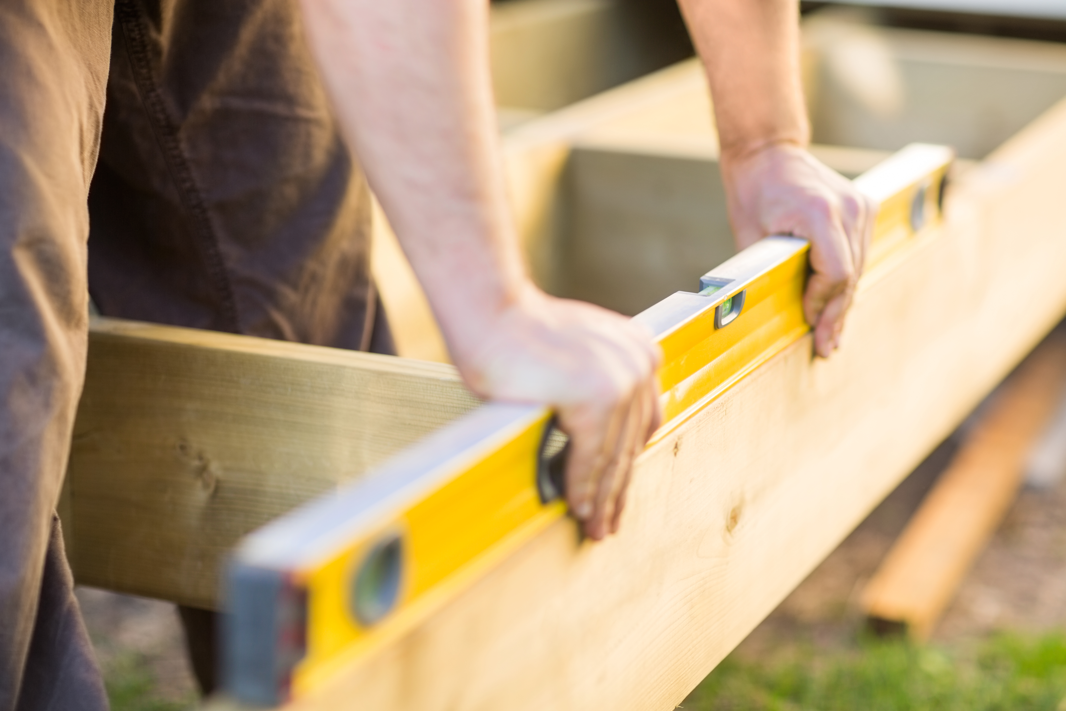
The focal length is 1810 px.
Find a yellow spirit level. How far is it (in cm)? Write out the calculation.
Location: (506, 469)
Edges: (229, 661), (949, 160)
Size in the image = √((949 − 229)² + (661 − 160)²) = 877 px
True size ≈ 62.0 cm
Depth = focal length × true size / size in the image = 1810 × 62.0 / 877 = 128.0 cm
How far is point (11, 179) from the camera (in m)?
1.45
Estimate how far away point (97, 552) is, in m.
1.96
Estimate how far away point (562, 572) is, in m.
1.44
